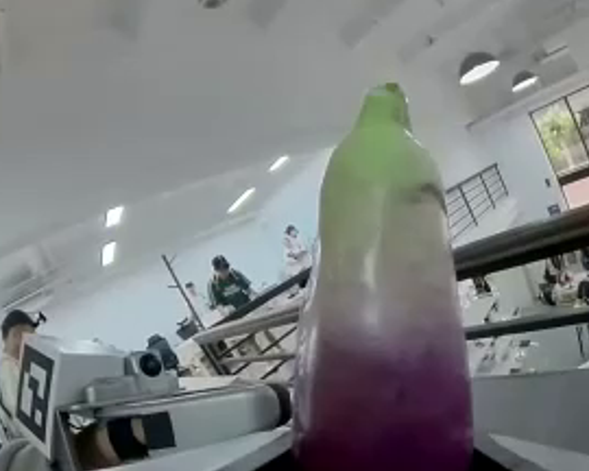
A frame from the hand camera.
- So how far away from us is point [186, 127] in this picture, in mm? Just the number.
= 3229
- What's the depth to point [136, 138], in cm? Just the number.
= 290.7
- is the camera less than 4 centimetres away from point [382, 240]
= no
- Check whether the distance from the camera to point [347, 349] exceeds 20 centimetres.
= no
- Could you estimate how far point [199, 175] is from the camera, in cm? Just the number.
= 322.8
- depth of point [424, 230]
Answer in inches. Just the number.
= 3.4
